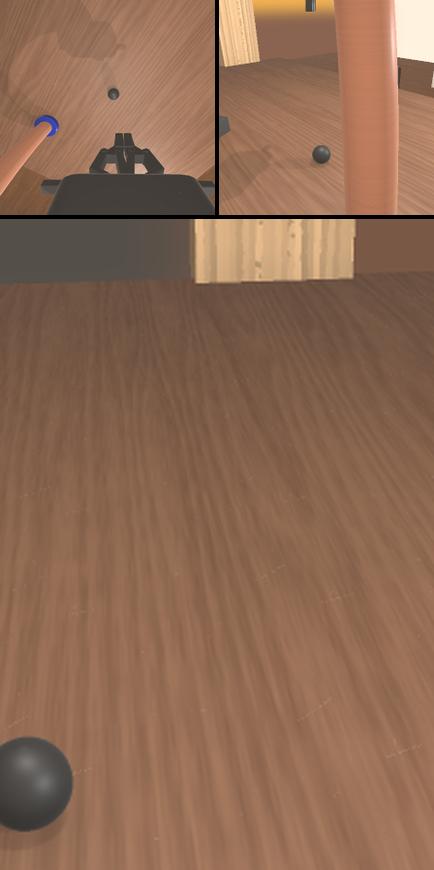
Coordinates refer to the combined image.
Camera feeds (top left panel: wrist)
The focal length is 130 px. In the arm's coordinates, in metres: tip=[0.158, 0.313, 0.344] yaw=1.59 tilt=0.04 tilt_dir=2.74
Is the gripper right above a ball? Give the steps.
Ball: pixel (113, 93)
Spot straight below the gripper: (116, 90)
Error right in the image ≈ -0.012 m
Error up in the image ≈ -0.010 m
Image right, in the arm's axes = (cos(yaw), sin(yaw)) = (cos(1.59), sin(1.59)) = (-0.019, 1.000)
Image up, in the arm's axes = (-sin(yaw), cos(yaw)) = (-1.000, -0.019)
Move = error right × image right + error up × image up = -0.012 × (-0.019, 1.000) + (-0.010) × (-1.000, -0.019) = (0.010, -0.012) m
Target = tip + move = (0.158, 0.313) + (0.010, -0.012) = (0.168, 0.301) m
Distance to move = √(0.010² + (-0.012)²) = 0.016 m
Lined up (within 0.02 m)? 0.016 < 0.02, so yes
